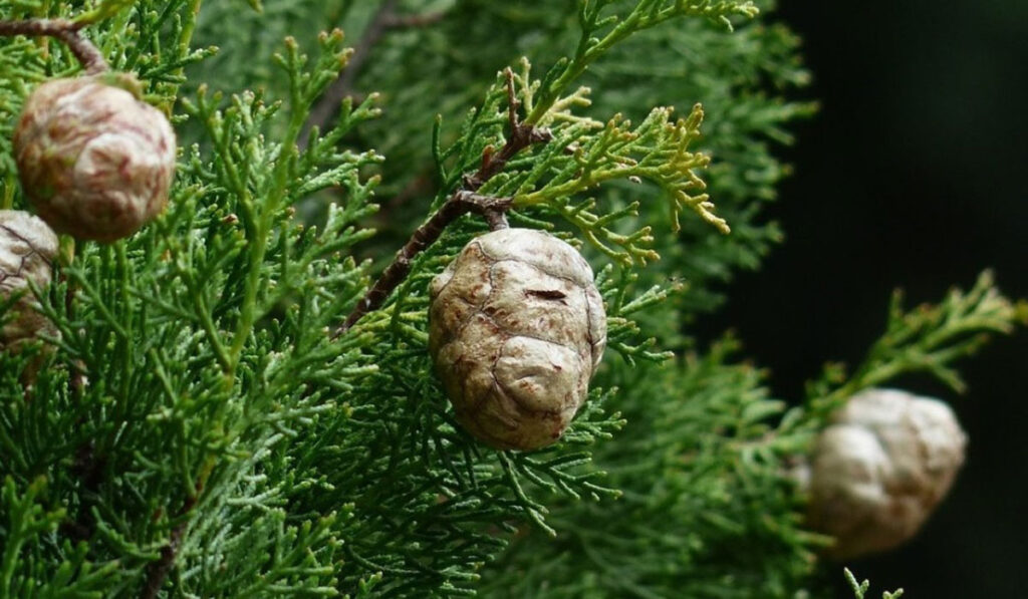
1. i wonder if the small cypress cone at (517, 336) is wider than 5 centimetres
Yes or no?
No.
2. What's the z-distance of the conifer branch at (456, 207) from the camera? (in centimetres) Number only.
29.8
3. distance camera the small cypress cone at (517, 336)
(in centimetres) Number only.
27.6
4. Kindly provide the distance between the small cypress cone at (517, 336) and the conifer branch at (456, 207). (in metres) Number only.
0.031
